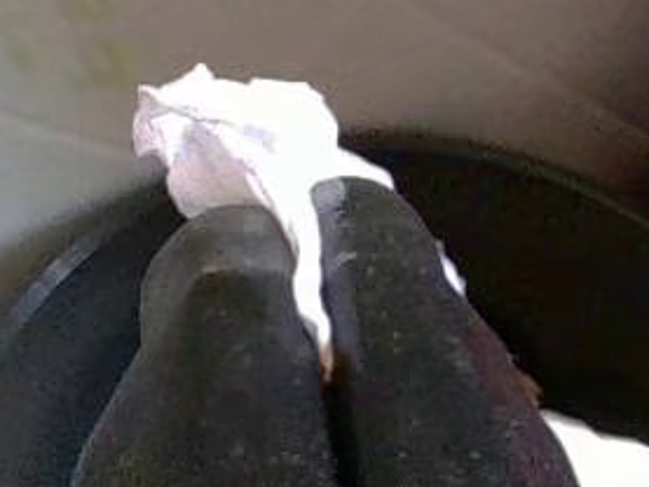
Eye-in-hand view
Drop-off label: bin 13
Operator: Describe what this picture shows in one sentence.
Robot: Two dark gripper fingers are pinching a crumpled white piece of tissue or cloth over a black, round-edged object.
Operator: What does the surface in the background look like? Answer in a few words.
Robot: A blurry grey-brown surface
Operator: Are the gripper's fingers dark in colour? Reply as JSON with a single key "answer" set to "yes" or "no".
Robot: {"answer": "yes"}
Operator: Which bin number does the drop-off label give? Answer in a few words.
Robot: Bin 13
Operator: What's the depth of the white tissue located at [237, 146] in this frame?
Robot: Approximately 9.6 cm
